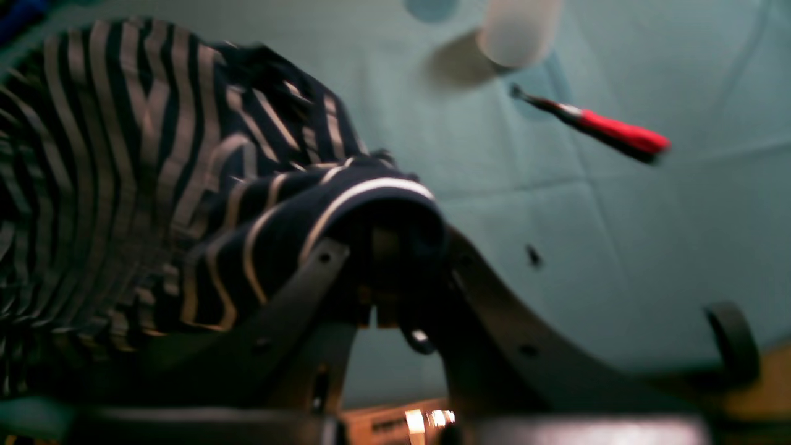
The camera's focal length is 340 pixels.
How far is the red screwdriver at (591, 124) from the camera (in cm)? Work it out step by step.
Physical size ≈ 14.1 cm
Edges: (529, 103), (665, 150)
Apparent size = √((665 - 529)² + (150 - 103)²) = 144 px
Depth = focal length · physical size / apparent size = 340 · 14.1 / 144 = 33.3 cm
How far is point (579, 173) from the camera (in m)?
0.34
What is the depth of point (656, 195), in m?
0.33
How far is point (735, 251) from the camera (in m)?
0.30
